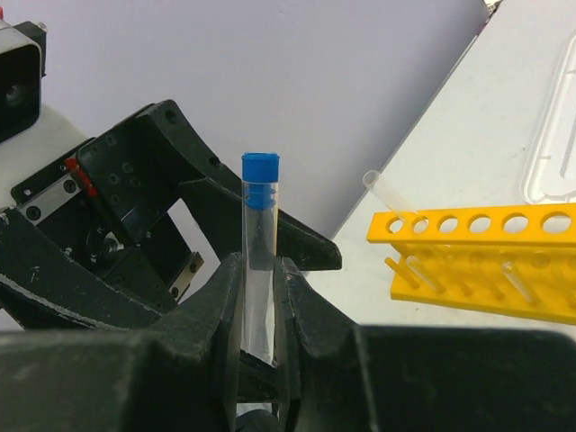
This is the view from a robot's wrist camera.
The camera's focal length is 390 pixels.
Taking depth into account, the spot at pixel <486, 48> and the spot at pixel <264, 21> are 0.38m apart.
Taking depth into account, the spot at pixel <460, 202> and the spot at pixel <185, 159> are 0.44m apart.
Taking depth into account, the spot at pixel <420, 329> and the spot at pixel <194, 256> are 0.20m apart.
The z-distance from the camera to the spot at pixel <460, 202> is 0.53m.
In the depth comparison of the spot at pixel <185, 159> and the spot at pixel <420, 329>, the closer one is the spot at pixel <420, 329>.
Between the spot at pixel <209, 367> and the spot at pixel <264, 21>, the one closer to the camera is the spot at pixel <209, 367>.
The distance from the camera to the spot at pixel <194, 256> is 0.23m.
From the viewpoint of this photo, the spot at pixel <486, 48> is 0.66m away.
